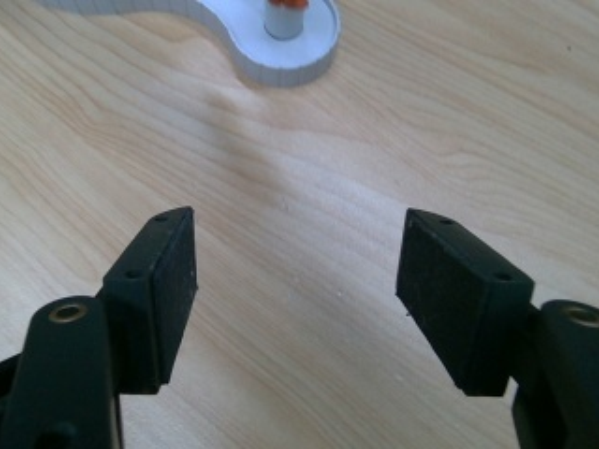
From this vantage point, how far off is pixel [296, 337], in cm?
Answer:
17.8
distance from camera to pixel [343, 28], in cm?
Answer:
22.9
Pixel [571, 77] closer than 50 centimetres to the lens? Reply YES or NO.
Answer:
YES
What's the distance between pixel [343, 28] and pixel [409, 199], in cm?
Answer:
10.4
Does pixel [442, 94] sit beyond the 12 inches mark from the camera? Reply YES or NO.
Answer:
NO
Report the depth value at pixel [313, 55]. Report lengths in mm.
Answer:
205
